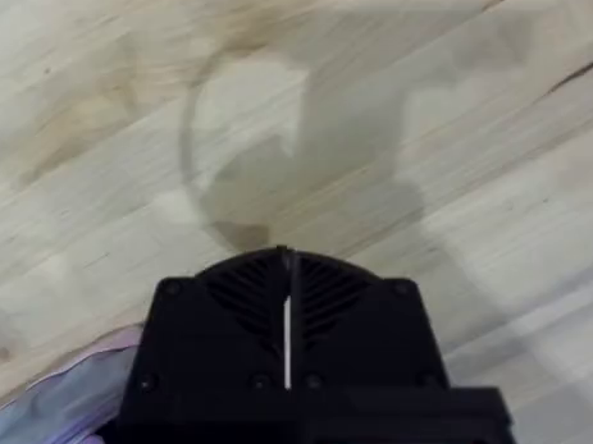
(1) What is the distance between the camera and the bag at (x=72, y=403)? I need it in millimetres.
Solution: around 263 millimetres
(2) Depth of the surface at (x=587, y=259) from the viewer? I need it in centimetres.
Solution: around 30.4 centimetres
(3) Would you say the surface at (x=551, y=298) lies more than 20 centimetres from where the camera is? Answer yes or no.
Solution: yes
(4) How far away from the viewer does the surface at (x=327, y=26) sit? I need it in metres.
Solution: around 0.275 metres
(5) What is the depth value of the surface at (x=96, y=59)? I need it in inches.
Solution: around 10.8 inches
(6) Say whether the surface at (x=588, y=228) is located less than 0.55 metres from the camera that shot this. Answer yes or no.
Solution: yes
